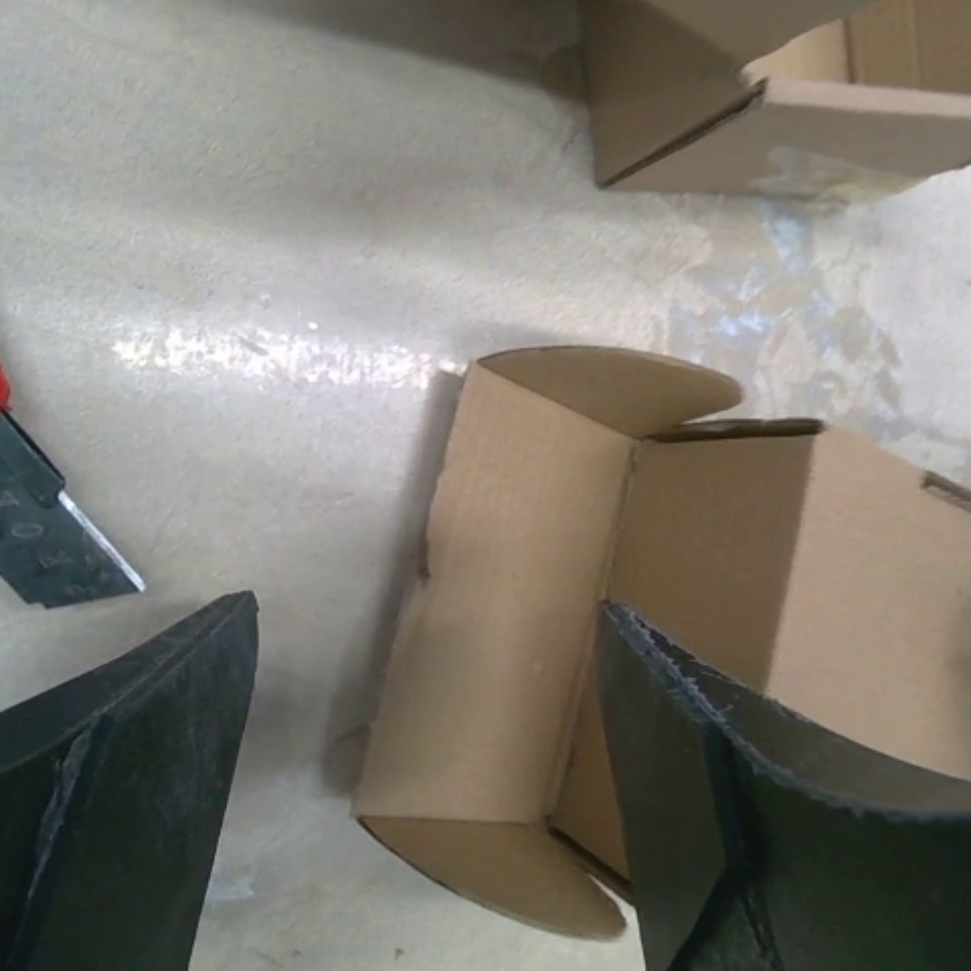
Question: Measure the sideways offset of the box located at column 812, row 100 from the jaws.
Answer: 8.0 cm to the right

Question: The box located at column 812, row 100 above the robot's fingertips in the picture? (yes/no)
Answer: yes

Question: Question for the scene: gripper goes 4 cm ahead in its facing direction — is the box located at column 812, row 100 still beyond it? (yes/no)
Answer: yes

